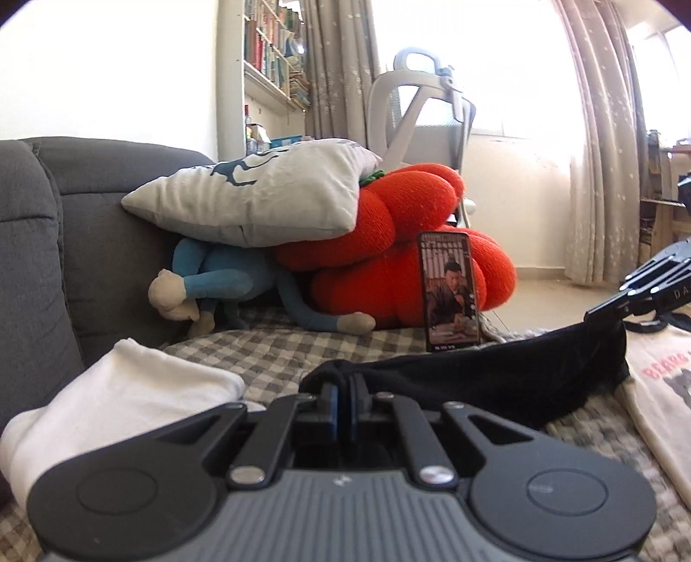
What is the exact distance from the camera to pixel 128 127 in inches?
25.76

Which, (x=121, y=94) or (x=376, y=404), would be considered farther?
(x=121, y=94)

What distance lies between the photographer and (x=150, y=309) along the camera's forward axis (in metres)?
0.414

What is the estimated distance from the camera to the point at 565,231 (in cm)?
199.0

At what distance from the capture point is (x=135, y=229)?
17.07 inches

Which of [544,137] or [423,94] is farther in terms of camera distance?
[544,137]

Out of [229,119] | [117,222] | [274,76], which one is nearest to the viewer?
[117,222]

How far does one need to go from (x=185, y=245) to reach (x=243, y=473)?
47.3 centimetres

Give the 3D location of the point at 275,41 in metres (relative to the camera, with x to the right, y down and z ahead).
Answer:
(-0.373, -1.496, 1.355)

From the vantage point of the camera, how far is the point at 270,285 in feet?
1.811

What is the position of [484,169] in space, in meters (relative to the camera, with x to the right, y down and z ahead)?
(1.025, -0.969, 2.007)

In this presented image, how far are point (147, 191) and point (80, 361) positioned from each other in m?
0.283

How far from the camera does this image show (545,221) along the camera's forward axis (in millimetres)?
2011

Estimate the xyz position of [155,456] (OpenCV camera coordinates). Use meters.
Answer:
(-0.044, 0.036, 0.062)

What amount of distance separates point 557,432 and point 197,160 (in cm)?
90.2

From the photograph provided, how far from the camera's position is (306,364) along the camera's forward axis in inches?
15.46

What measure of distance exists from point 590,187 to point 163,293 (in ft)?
8.009

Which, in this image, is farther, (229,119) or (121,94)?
(229,119)

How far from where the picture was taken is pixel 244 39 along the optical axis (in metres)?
1.046

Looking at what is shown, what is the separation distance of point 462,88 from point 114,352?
1.130 meters

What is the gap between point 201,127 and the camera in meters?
1.012

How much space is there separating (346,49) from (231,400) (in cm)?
226.2

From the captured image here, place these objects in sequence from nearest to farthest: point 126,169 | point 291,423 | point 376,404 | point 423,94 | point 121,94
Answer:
point 291,423 → point 376,404 → point 126,169 → point 121,94 → point 423,94
